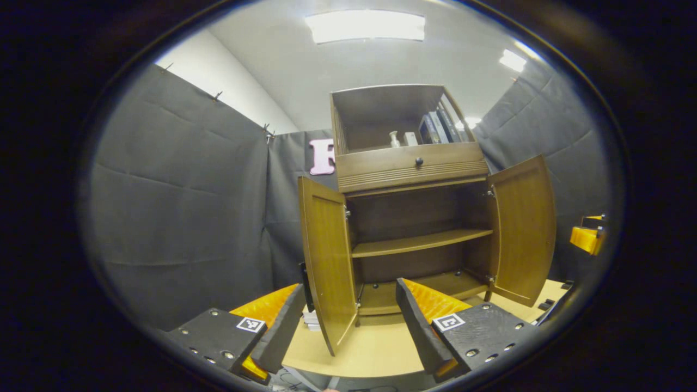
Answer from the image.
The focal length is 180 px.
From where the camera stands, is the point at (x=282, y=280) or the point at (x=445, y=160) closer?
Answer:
point at (x=445, y=160)
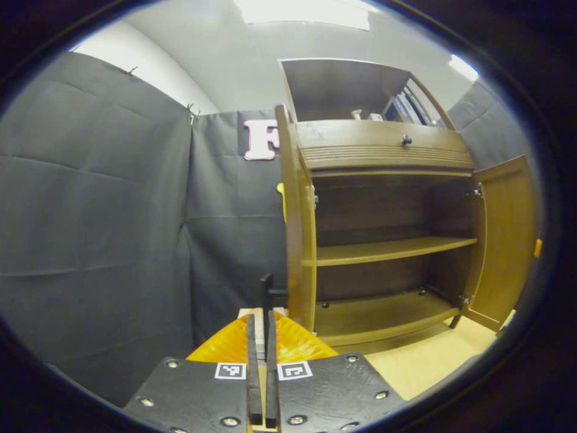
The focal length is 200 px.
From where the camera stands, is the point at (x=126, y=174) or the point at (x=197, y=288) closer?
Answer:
point at (x=126, y=174)
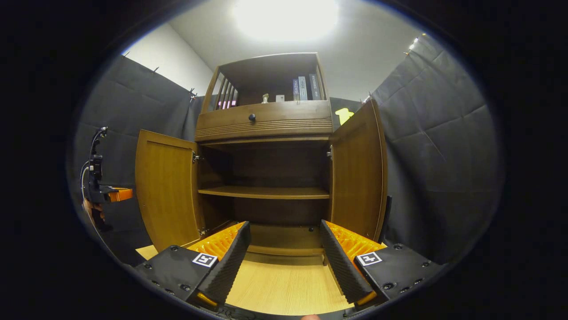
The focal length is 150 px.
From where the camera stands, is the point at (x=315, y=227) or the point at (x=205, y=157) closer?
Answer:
point at (x=205, y=157)
